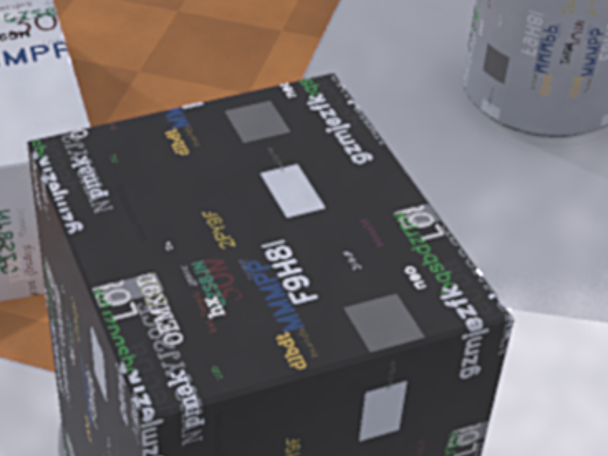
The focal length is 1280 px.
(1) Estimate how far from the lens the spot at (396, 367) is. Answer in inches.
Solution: ~8.8 inches
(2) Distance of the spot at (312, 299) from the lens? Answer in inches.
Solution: ~8.9 inches
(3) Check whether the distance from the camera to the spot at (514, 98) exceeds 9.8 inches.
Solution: yes
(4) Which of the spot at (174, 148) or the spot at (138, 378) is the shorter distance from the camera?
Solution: the spot at (138, 378)
